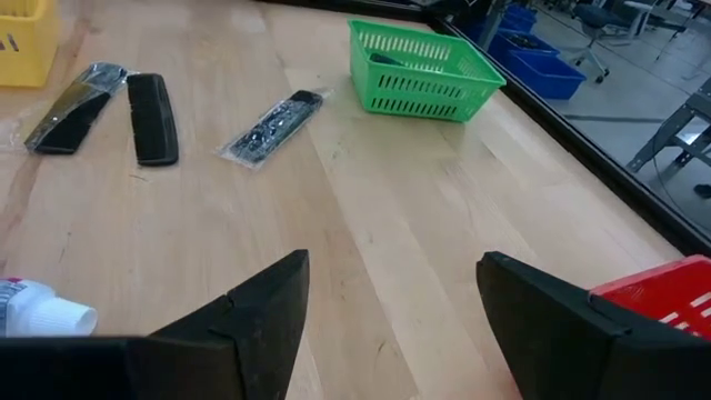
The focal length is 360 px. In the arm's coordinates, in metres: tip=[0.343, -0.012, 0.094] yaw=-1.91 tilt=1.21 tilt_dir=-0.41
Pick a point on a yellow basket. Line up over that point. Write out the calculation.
Yellow basket: pixel (26, 23)
Going straight down, the gripper lands at: (341, 390)
Error right in the image ≈ -0.234 m
Error up in the image ≈ 0.192 m
Image right, in the arm's axes = (cos(yaw), sin(yaw)) = (cos(-1.91), sin(-1.91)) = (-0.333, -0.943)
Image up, in the arm's axes = (-sin(yaw), cos(yaw)) = (0.943, -0.333)
Move = error right · image right + error up · image up = -0.234 · (-0.333, -0.943) + 0.192 · (0.943, -0.333) = (0.259, 0.157) m
Goal = tip + move = (0.343, -0.012) + (0.259, 0.157) = (0.602, 0.145) m
Distance to move = √(0.259² + 0.157²) = 0.303 m
Lined up before moving (within 0.02 m)? 0.303 ≥ 0.02, so no
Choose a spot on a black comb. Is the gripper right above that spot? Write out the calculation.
Black comb: pixel (151, 111)
Going straight down, the gripper lands at: (341, 390)
Error right in the image ≈ -0.163 m
Error up in the image ≈ 0.193 m
Image right, in the arm's axes = (cos(yaw), sin(yaw)) = (cos(-1.91), sin(-1.91)) = (-0.333, -0.943)
Image up, in the arm's axes = (-sin(yaw), cos(yaw)) = (0.943, -0.333)
Move = error right · image right + error up · image up = -0.163 · (-0.333, -0.943) + 0.193 · (0.943, -0.333) = (0.236, 0.089) m
Goal = tip + move = (0.343, -0.012) + (0.236, 0.089) = (0.579, 0.077) m
Distance to move = √(0.236² + 0.089²) = 0.252 m
Lined up (within 0.02 m)? 0.252 ≥ 0.02, so no
